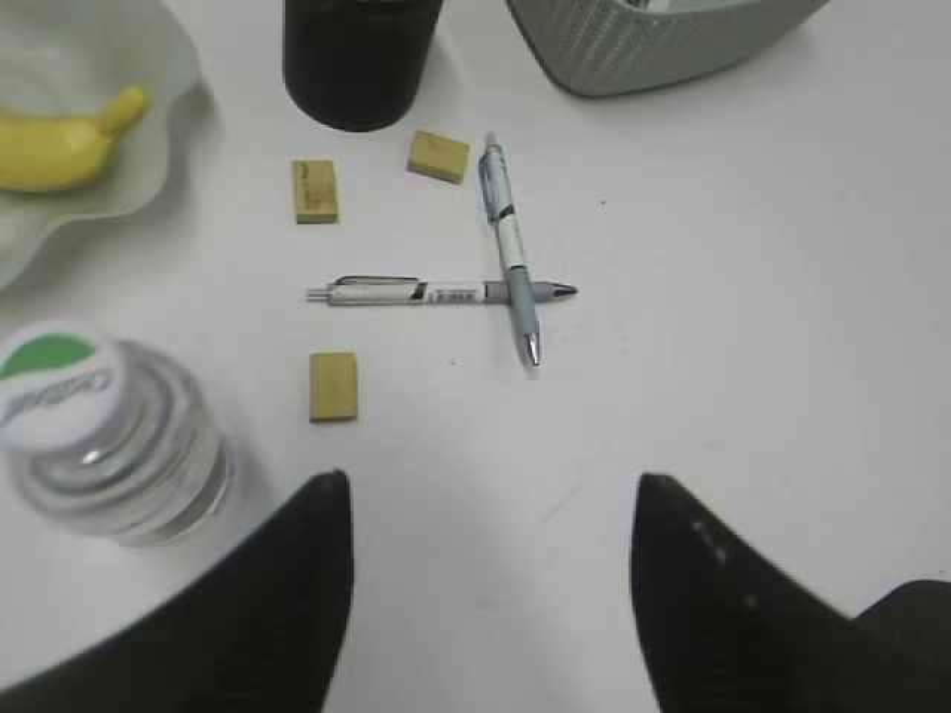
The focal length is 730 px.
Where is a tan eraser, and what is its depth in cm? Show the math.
Position in the image: (332, 385)
Endpoints: (333, 352), (333, 422)
Span in the image = 422 - 352 = 70 px
Actual span: about 3.4 cm
Depth = focal length * actual span / span in the image = 730 * 3.4 / 70 = 35.5 cm
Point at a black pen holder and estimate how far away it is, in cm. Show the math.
Position in the image: (363, 60)
Endpoints: (283, 66), (424, 66)
Span in the image = 424 - 283 = 141 px
Actual span: about 7.6 cm
Depth = focal length * actual span / span in the image = 730 * 7.6 / 141 = 39.3 cm
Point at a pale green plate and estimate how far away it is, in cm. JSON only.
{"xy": [164, 91], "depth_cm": 34.2}
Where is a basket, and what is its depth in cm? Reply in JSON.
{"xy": [656, 45], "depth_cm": 40.3}
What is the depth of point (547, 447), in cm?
37.7
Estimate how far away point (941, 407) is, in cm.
44.6
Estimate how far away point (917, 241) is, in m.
0.487
